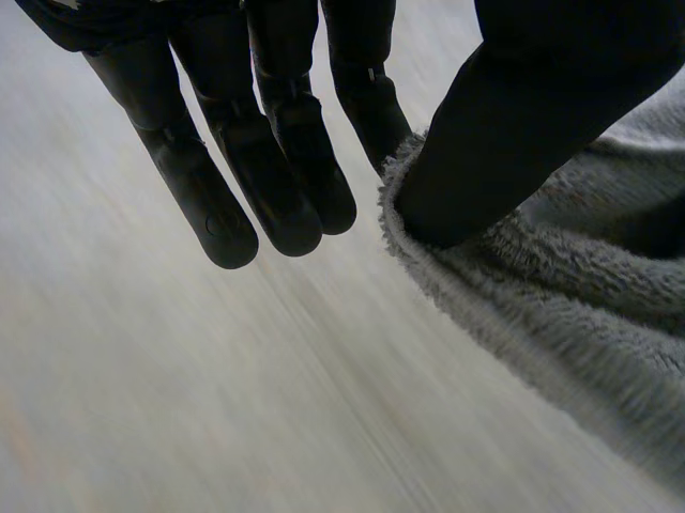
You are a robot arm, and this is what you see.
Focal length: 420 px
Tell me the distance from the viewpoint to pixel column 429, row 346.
~56.4cm.
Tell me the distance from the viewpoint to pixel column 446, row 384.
~54.2cm.
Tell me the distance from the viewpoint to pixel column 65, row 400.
~49.9cm.
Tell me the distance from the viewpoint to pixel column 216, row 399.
~51.2cm.
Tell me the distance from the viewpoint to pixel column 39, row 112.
~71.0cm.
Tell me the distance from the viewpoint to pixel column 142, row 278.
~58.1cm.
